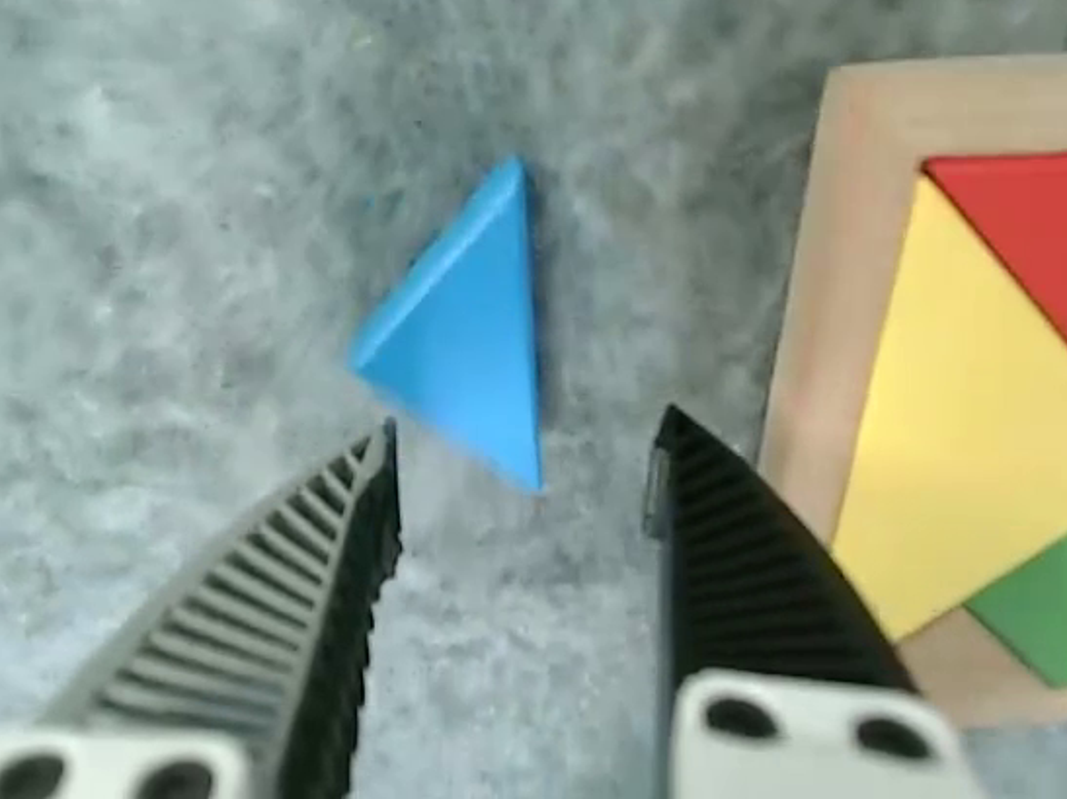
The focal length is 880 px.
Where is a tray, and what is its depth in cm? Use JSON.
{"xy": [831, 254], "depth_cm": 11.4}
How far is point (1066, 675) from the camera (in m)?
0.155
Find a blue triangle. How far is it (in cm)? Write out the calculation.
Position in the image: (463, 334)
Edges: (360, 330), (535, 324)
Size in pixels = √((535 − 360)² + (330 − 324)²) = 175 px
Real size ≈ 2.5 cm
Depth = focal length × real size ÷ size in pixels = 880 × 2.5 ÷ 175 = 12.6 cm
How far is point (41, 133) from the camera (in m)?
0.109
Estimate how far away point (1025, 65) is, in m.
0.102
